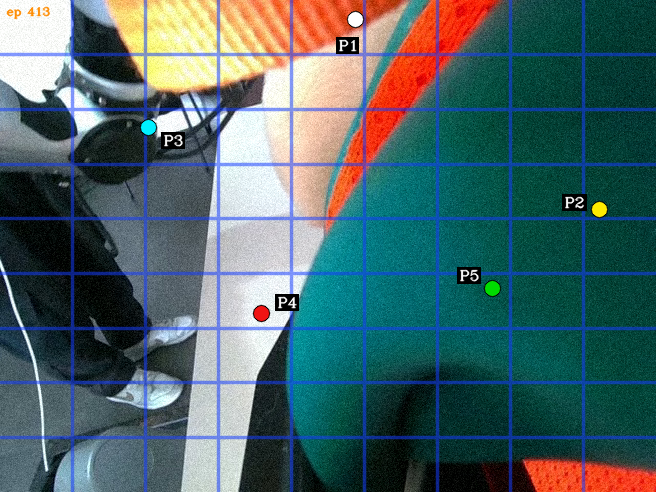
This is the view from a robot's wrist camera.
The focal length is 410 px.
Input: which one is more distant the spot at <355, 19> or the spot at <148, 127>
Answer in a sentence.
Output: The spot at <148, 127> is more distant.
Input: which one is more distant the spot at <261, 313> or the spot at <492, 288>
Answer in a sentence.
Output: The more distant is the spot at <261, 313>.
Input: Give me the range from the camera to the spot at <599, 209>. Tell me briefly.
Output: About 5.6 cm.
